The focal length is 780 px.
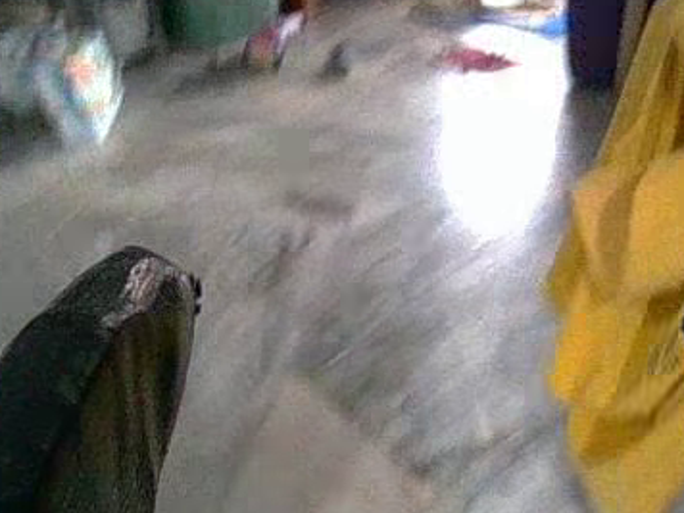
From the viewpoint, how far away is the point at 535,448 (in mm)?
1128

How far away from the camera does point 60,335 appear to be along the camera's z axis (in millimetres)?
75

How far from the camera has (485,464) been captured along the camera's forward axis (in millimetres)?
1106

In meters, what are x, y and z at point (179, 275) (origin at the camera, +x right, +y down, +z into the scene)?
(-0.020, 0.002, 0.098)

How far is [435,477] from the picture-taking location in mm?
1088

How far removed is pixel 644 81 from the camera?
1.995 ft

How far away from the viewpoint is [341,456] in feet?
3.689

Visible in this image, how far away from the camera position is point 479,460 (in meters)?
1.112

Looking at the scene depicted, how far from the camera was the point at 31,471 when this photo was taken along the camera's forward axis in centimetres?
6.1

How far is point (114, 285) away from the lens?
3.41 inches
